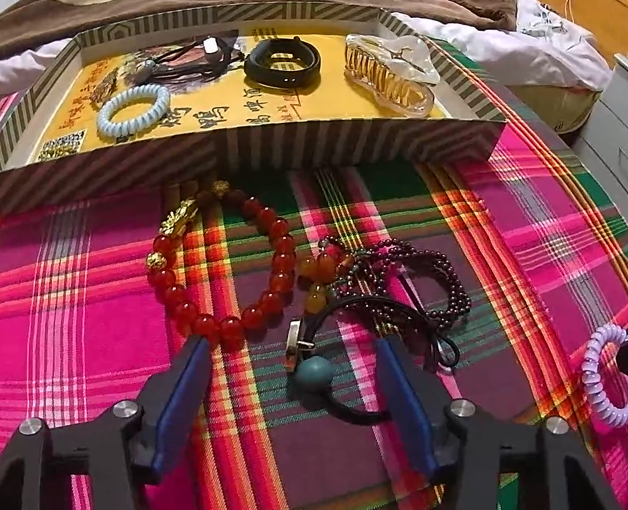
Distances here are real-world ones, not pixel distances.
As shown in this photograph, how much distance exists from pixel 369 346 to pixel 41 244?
17.0 cm

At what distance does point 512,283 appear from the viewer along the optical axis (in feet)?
0.507

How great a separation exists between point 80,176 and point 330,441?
0.167 meters

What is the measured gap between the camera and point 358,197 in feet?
0.578

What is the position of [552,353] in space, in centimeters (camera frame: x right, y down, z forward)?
(11.7, 4.8, 13.3)

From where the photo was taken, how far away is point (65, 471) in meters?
0.054

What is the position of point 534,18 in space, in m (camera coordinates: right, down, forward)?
(0.755, -0.782, 0.763)

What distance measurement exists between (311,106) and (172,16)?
20.1 centimetres

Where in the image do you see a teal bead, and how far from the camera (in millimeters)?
(315, 371), 113 millimeters

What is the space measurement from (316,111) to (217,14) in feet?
0.611

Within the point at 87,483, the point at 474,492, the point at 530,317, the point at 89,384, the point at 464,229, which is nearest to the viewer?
the point at 474,492

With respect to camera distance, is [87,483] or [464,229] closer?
[87,483]

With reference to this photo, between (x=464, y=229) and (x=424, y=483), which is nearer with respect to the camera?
(x=424, y=483)

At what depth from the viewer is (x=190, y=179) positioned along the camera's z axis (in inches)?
6.65

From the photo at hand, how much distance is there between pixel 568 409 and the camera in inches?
4.60

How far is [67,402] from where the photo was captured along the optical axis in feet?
0.331

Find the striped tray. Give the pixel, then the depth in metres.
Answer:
(244, 150), 0.159 metres

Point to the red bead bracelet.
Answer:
(233, 274)

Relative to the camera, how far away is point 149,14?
1.506 feet

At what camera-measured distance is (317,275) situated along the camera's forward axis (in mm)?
138
